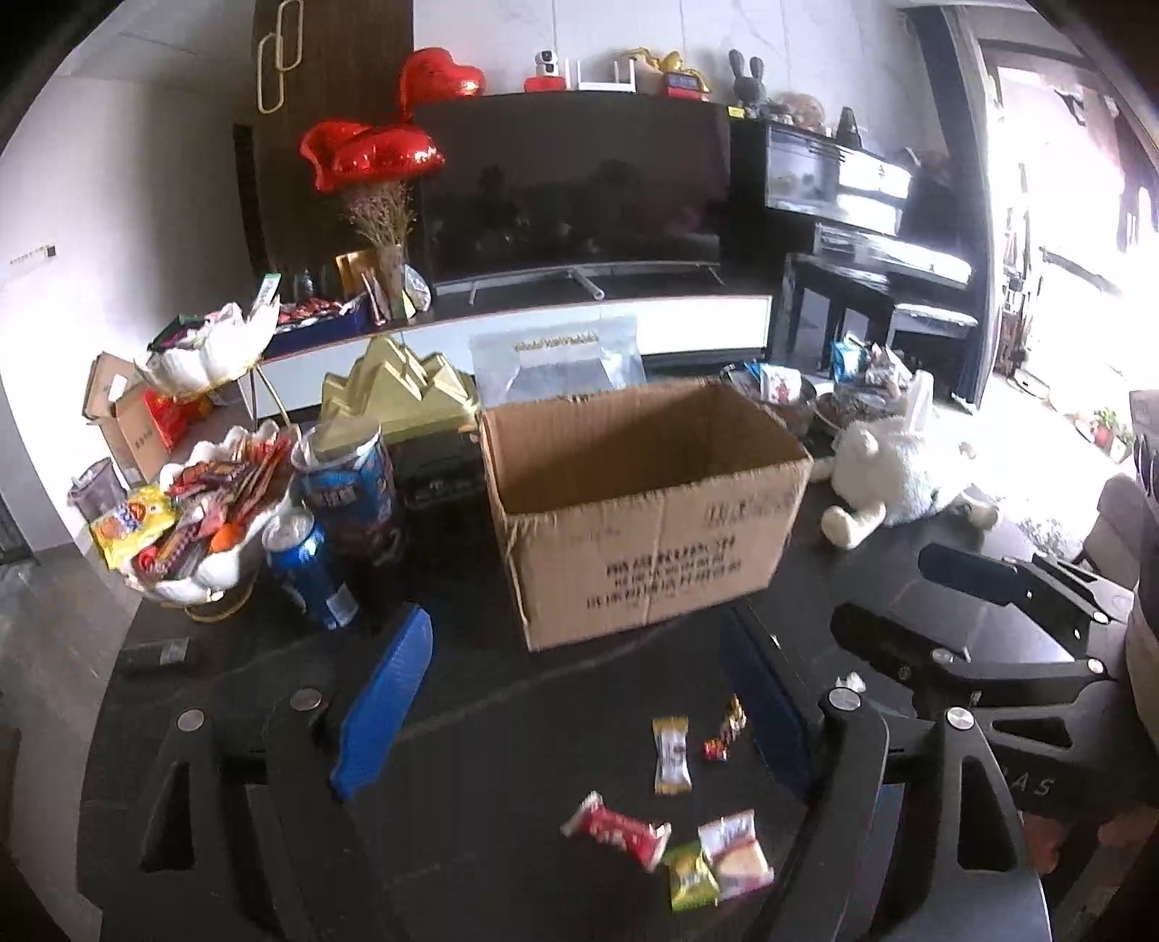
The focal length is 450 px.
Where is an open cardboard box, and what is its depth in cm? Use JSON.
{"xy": [645, 501], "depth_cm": 28.8}
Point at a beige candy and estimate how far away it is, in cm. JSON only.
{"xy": [671, 754], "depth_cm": 27.3}
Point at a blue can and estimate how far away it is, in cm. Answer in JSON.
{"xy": [308, 569], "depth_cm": 32.2}
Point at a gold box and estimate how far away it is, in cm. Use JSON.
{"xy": [395, 396], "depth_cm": 46.9}
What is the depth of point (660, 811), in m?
0.246
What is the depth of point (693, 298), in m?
1.389
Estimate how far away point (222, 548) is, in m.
0.311
